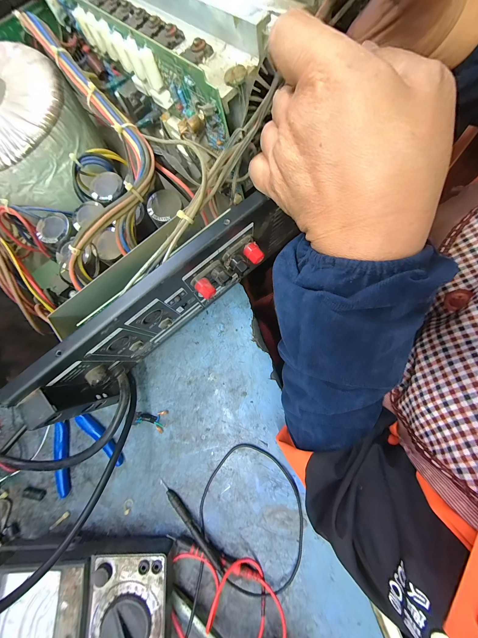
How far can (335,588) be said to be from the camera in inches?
10.27

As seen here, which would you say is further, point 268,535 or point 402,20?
point 268,535

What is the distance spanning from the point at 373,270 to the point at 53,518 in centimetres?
43.2

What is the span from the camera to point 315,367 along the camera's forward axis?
0.533ft

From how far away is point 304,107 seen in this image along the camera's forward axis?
12.6 centimetres

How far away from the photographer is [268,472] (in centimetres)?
28.4

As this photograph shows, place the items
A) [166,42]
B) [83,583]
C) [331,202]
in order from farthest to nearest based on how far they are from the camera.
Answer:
[83,583]
[166,42]
[331,202]

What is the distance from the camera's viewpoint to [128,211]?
0.671 feet

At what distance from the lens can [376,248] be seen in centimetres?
12.5

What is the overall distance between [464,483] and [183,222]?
0.786 ft

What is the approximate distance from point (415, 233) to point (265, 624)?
1.314 ft

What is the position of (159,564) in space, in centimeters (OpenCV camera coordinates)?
(-8.1, 24.8, 23.7)

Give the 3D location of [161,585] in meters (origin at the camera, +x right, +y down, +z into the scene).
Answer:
(-0.078, 0.267, 0.236)

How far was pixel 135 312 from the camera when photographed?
0.625 feet

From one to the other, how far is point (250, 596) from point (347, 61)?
0.455 metres

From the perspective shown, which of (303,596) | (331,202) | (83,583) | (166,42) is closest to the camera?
(331,202)

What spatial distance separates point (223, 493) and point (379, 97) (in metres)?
0.369

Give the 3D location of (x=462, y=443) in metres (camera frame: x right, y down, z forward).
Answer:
(0.126, 0.070, 0.132)

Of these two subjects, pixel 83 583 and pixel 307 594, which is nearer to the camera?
pixel 83 583

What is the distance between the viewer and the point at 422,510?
147mm

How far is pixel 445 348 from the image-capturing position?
154 millimetres

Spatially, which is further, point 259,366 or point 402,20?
point 259,366

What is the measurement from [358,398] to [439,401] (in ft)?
0.160
